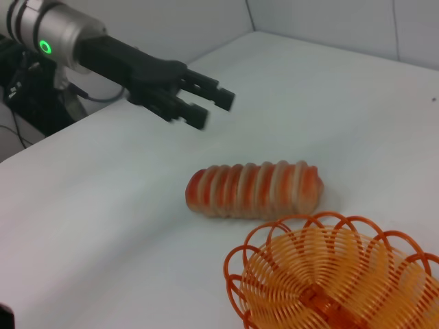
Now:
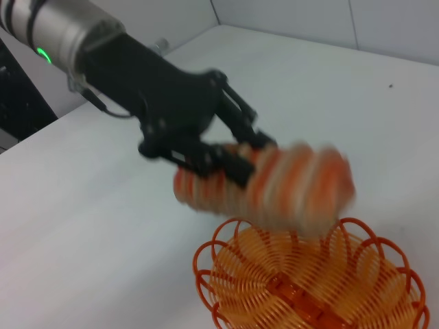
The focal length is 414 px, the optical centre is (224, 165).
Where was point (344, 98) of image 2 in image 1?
[384, 109]
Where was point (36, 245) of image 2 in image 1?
[64, 238]
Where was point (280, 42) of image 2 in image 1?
[316, 51]
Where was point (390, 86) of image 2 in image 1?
[434, 98]
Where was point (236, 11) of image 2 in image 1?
[272, 18]
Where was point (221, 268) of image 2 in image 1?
[252, 274]
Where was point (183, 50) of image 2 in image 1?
[216, 54]
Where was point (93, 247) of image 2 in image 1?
[122, 244]
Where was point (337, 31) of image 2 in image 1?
[377, 41]
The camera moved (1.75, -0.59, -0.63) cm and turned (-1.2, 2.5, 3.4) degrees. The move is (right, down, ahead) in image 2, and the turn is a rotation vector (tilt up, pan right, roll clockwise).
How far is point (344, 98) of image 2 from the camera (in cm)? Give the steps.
Match in image 1: (384, 109)
Lens distortion: small
Without the rotation = (384, 109) rotated by (1.2, -2.5, -3.4) degrees = (360, 92)
Disparity in x = 360 - 344 = 16 px
Pixels from centre = 360 - 224 = 136 px
Depth = (focal length * move right - pixels from centre * move ahead) / disparity = (414 * 1.75 - 136 * (-0.63)) / 16 = (724.5 - (-85.68)) / 16 = 810.18 / 16 = 50.6 cm
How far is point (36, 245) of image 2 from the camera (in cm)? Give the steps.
Match in image 1: (64, 238)
Lens distortion: small
Without the rotation = (64, 238) rotated by (1.2, -2.5, -3.4) degrees = (48, 240)
Disparity in x = 48 - 36 = 12 px
Pixels from centre = 48 - 224 = -176 px
Depth = (focal length * move right - pixels from centre * move ahead) / disparity = (414 * 1.75 - (-176) * (-0.63)) / 12 = (724.5 - 110.88) / 12 = 613.62 / 12 = 51.1 cm
